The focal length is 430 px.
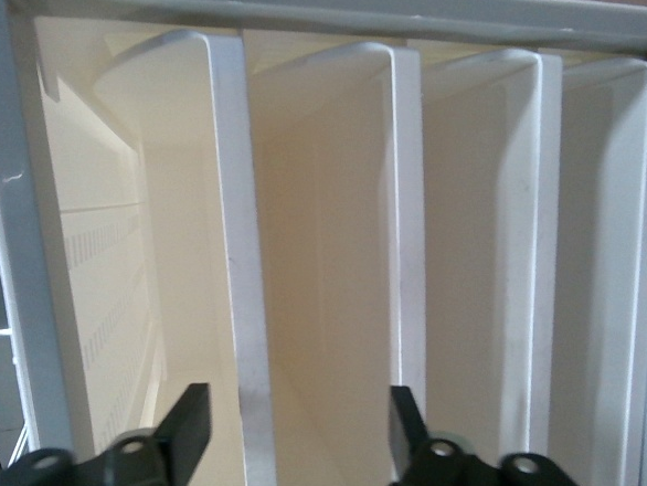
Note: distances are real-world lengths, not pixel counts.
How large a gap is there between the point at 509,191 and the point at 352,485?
0.666 feet

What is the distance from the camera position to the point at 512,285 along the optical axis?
205 millimetres

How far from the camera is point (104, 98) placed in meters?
0.22

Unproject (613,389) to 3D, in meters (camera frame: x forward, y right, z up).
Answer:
(0.229, 0.158, -0.080)

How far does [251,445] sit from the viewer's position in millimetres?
147

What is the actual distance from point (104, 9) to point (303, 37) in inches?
2.58

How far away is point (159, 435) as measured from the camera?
0.12 m

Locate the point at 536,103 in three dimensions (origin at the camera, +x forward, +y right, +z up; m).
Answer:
(0.184, 0.091, 0.060)

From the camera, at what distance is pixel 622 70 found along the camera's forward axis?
20.4 cm

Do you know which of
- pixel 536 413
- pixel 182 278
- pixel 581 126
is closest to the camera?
pixel 536 413

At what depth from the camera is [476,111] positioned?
221 mm

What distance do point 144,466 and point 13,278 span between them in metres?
0.07

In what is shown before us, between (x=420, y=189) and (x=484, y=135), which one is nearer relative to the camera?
(x=420, y=189)

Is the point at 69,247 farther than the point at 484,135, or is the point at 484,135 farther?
the point at 484,135

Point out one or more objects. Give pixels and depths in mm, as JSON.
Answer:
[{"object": "drawer", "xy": [244, 208], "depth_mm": 139}]

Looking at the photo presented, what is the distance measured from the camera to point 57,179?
0.15m

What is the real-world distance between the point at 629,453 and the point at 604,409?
0.92 inches

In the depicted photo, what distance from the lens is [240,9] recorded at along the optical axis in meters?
0.14
